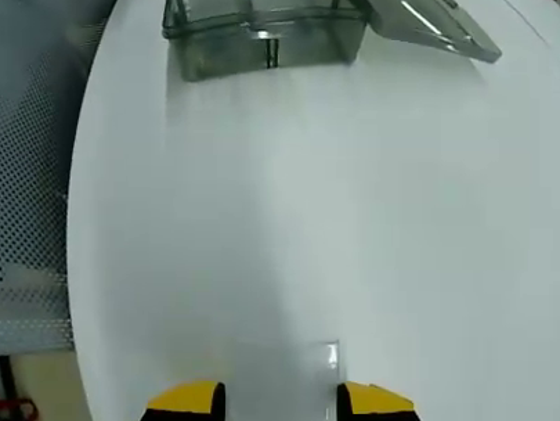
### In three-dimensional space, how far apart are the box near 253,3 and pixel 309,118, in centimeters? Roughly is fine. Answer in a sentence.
Going straight from the box near 253,3 to pixel 309,118 covers 14 centimeters.

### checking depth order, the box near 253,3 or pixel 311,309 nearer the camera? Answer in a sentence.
Comparing how far the box near 253,3 and pixel 311,309 are from the camera, the nearer is pixel 311,309.

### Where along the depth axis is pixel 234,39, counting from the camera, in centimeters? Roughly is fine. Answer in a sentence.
Along the camera's viewing axis, pixel 234,39 is 14 centimeters out.

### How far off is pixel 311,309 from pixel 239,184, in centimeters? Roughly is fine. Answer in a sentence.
The distance separating pixel 239,184 and pixel 311,309 is roughly 7 centimeters.

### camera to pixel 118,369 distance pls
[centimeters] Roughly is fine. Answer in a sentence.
Measured from the camera, pixel 118,369 is 11 centimeters away.

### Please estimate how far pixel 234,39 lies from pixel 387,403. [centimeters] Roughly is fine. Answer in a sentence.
From pixel 234,39 to pixel 387,403 it is 18 centimeters.

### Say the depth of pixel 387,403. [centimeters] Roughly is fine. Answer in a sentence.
The range from the camera to pixel 387,403 is 7 centimeters.

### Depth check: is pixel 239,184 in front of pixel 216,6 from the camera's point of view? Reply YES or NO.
YES

